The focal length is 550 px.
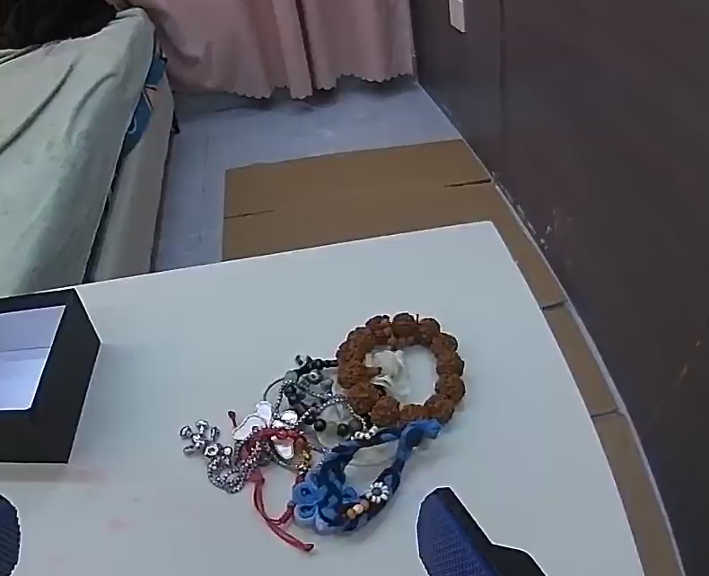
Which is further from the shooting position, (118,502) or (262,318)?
(262,318)

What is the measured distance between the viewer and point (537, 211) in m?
1.151

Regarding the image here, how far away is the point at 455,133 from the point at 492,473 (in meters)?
1.410

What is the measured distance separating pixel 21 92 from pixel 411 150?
1.008m

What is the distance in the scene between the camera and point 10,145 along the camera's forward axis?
0.759 meters

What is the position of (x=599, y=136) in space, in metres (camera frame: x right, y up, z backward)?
(0.422, 0.254, -0.840)

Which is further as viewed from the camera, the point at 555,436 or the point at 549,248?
the point at 549,248

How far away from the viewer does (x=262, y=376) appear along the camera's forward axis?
0.376 meters

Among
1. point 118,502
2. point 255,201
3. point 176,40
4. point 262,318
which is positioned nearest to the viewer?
point 118,502

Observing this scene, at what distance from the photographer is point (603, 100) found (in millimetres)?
801

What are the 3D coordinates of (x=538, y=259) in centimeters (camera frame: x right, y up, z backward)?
(39.9, 6.6, -114.2)

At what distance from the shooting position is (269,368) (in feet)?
1.248

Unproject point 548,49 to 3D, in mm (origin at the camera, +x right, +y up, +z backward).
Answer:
(386, 444, -930)

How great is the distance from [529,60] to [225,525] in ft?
3.430

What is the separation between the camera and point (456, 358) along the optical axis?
0.357 m

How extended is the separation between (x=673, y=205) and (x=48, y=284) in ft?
2.667

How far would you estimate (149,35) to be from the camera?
4.471 feet

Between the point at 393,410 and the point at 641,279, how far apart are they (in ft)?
2.113

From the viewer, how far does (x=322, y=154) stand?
153.0 cm

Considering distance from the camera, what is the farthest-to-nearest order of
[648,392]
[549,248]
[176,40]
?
[176,40]
[549,248]
[648,392]

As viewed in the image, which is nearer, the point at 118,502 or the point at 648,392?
the point at 118,502

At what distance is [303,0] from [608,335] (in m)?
1.259

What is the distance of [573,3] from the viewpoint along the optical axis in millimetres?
793
